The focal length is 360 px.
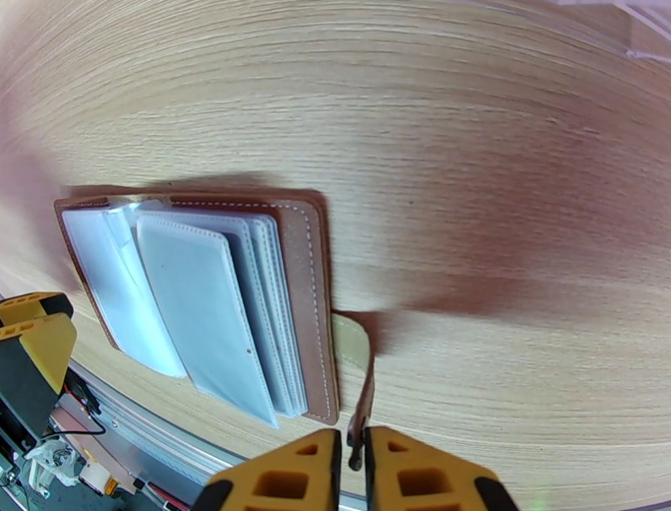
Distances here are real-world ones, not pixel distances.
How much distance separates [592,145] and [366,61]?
0.198ft

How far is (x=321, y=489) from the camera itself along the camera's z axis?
0.061 metres

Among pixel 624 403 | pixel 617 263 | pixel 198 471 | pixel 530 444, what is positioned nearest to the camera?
pixel 617 263

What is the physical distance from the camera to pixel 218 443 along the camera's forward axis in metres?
0.231

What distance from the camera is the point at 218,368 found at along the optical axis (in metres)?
0.134

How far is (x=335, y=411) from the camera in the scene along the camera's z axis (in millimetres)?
147

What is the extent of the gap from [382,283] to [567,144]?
0.222 ft

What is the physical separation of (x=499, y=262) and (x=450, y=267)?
1.4cm

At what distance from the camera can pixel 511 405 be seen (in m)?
0.117

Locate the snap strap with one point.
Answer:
(365, 401)

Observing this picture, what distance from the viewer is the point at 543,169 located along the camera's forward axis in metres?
0.076

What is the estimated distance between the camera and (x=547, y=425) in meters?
0.117

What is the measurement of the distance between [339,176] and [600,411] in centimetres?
13.9

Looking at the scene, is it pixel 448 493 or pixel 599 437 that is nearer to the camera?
pixel 448 493

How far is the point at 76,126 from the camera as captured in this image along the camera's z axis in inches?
4.79

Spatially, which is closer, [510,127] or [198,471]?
[510,127]

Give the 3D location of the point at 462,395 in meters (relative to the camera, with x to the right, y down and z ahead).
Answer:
(0.048, 0.053, 0.122)

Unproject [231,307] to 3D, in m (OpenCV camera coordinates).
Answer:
(-0.033, 0.016, 0.109)
